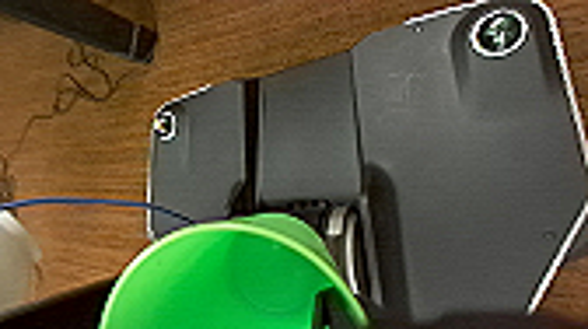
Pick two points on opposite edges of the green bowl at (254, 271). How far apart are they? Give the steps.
True span ~ 8.1 cm
Edges: (124, 271), (337, 271)
Span in pixels = 337 - 124 = 213 px
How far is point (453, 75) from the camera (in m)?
0.387
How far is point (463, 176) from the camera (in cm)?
36.7
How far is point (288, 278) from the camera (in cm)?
17.0
